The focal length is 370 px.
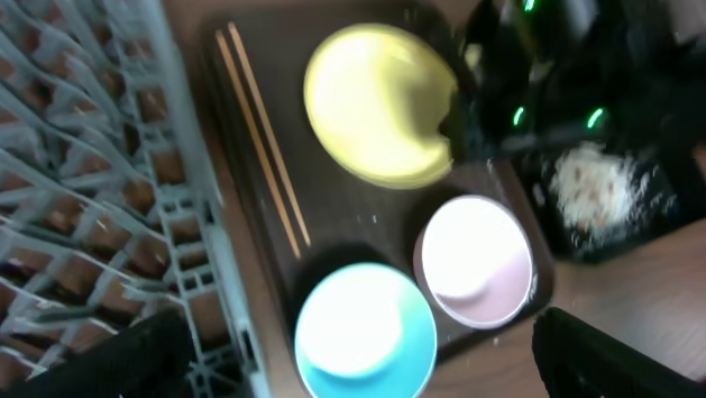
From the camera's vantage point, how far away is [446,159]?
16.17 inches

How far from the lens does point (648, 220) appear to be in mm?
479

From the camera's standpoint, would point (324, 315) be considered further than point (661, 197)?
No

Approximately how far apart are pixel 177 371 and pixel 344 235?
26.9 cm

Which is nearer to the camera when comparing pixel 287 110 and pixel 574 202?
pixel 287 110

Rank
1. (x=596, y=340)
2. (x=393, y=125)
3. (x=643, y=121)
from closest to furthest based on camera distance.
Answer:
1. (x=596, y=340)
2. (x=643, y=121)
3. (x=393, y=125)

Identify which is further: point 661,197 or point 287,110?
point 661,197

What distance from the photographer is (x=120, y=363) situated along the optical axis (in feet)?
0.227

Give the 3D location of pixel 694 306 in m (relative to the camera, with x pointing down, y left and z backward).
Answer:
(0.141, -0.447, -0.468)

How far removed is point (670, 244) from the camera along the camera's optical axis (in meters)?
0.485

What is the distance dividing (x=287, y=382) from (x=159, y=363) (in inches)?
10.13

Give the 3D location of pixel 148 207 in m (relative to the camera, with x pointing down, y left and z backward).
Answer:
(0.007, 0.172, -0.308)

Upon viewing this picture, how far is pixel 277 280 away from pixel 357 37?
27.7cm

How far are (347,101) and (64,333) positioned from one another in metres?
0.317

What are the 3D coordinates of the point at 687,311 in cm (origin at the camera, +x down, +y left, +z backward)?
(14.6, -43.3, -46.2)

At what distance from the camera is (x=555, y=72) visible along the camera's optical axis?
0.796ft

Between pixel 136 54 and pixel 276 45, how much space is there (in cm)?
13.3

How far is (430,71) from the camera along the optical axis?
43.6cm

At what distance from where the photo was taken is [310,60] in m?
0.397

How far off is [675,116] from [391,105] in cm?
26.0

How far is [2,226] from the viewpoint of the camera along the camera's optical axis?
0.266 metres

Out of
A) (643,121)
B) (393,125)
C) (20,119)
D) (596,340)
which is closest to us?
(596,340)

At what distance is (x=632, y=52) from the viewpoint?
20.0cm
